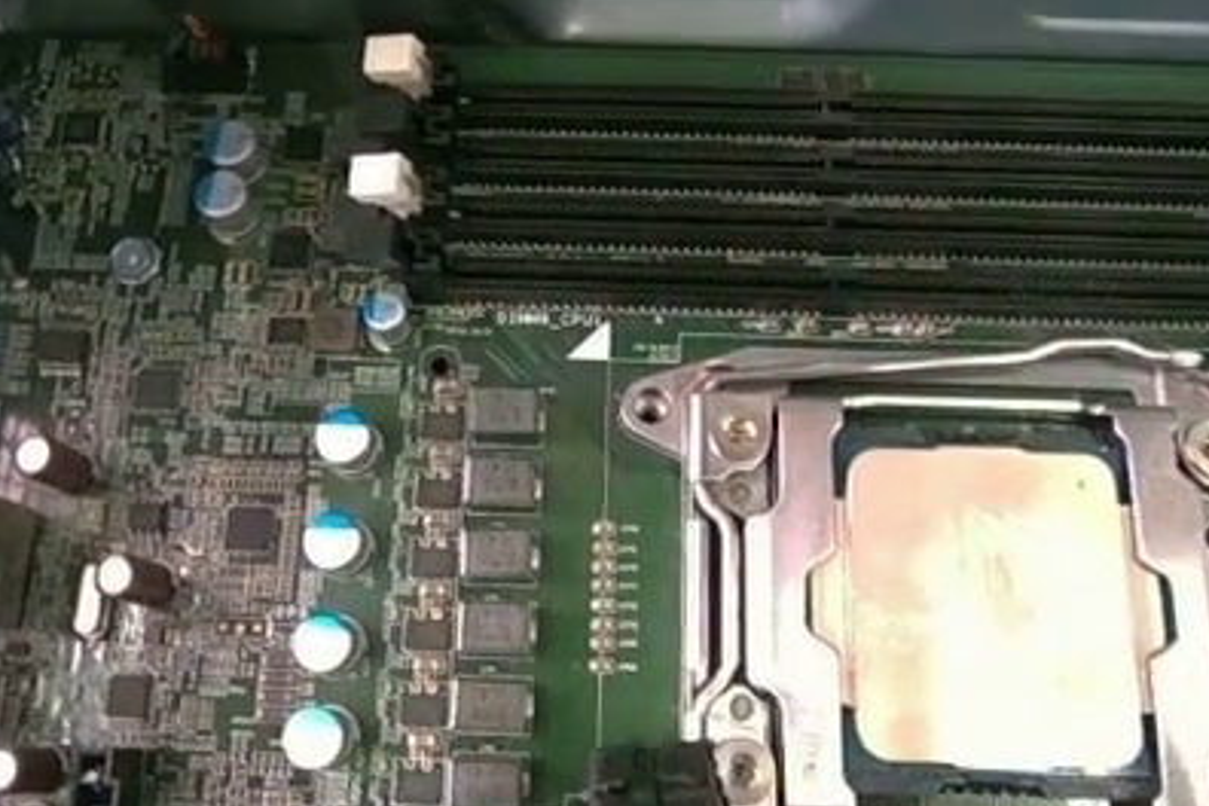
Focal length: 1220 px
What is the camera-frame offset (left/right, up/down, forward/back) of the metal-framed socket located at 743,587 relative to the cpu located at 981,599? 1.3 in to the left; 0.0 in up; 0.1 in forward
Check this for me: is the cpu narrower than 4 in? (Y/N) Y
